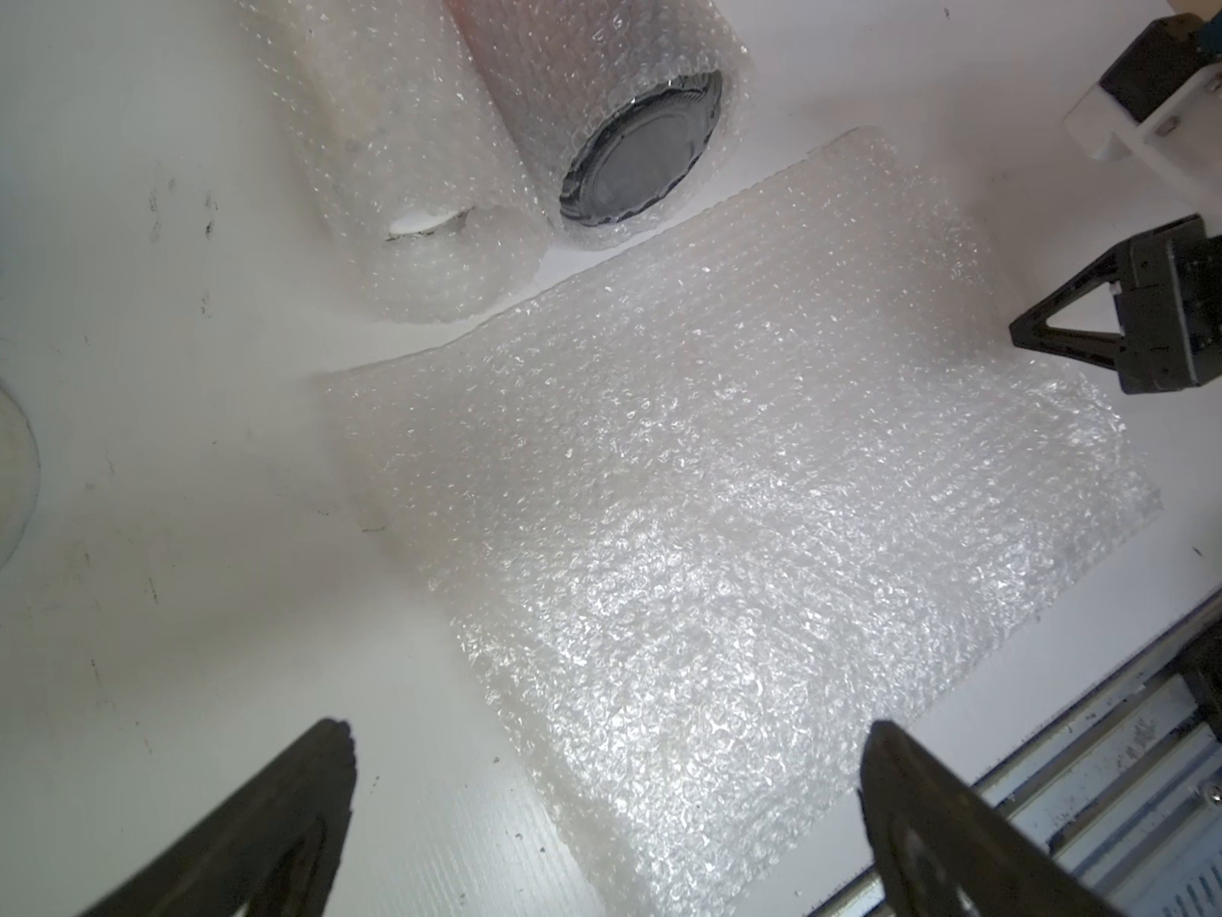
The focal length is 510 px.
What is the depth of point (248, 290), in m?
0.265
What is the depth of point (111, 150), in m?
0.266
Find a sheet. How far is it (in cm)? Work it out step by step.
Pixel: (710, 492)
Endpoints: (615, 258), (897, 717)
Apparent size = sqrt((897 - 615)**2 + (717 - 258)**2) = 539 px
Physical size ~ 29.1 cm
Depth = focal length * physical size / apparent size = 510 * 29.1 / 539 = 27.5 cm
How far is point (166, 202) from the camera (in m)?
0.266
